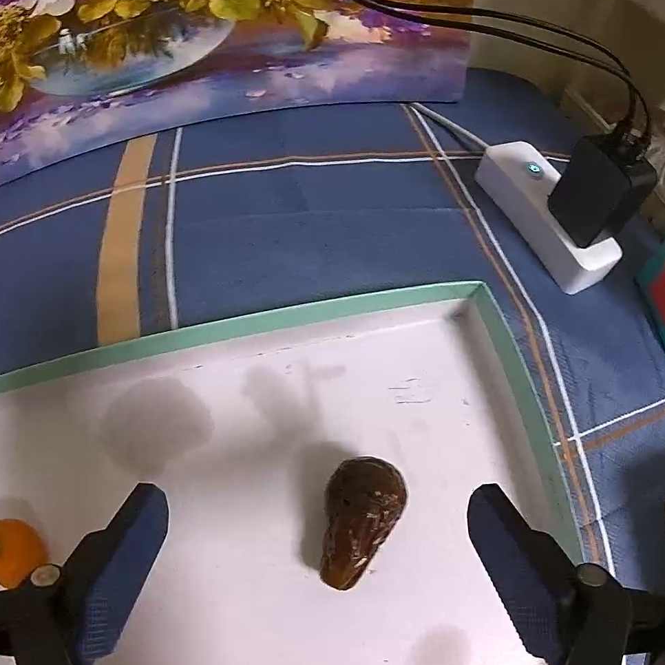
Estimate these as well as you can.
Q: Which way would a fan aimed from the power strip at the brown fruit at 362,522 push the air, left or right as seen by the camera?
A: Left.
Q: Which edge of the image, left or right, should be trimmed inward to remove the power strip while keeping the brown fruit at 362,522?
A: Right.
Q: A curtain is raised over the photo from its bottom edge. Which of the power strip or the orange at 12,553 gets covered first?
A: The orange.
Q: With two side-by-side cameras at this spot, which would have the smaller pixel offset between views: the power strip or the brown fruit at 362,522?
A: The power strip.
